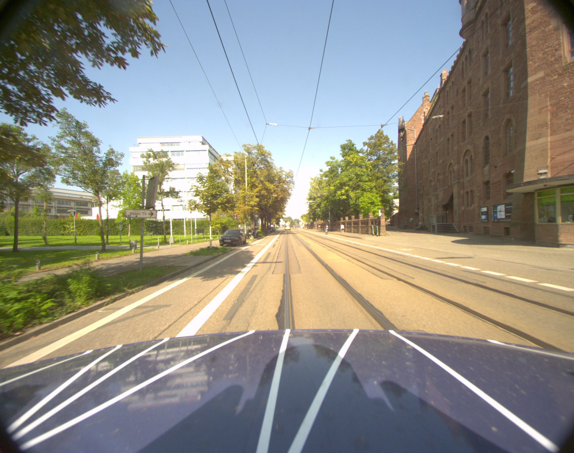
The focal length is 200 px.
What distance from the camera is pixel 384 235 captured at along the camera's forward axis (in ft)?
74.4

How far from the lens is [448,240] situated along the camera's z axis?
16487mm

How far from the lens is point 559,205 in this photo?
9.17 m

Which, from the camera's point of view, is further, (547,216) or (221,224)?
(221,224)

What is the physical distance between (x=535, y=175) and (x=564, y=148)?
1653mm

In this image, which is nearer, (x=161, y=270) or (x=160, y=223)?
(x=161, y=270)

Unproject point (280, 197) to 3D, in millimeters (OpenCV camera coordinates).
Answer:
(-1218, -5244, 33557)

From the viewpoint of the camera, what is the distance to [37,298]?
4.19 metres

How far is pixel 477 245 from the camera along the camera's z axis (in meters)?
13.0

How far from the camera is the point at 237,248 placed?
54.6 ft

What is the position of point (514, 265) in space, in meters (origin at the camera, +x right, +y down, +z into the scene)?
(8.47, 1.38, 7.55)

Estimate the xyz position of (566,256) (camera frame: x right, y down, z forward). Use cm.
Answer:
(1128, 114, 817)

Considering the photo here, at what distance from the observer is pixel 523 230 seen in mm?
12318

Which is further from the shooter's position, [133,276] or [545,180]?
[545,180]

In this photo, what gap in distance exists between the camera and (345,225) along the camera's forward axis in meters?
37.2

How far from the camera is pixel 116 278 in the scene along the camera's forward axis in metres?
6.87

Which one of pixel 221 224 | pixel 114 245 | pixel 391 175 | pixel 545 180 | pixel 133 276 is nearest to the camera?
pixel 133 276

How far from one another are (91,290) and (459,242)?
1997 centimetres

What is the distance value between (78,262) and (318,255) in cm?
1196

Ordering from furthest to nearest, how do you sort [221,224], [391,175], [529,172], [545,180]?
1. [391,175]
2. [221,224]
3. [529,172]
4. [545,180]

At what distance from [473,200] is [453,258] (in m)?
15.4

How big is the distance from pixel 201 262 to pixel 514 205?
1942 cm

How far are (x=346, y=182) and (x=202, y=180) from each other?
28637 millimetres
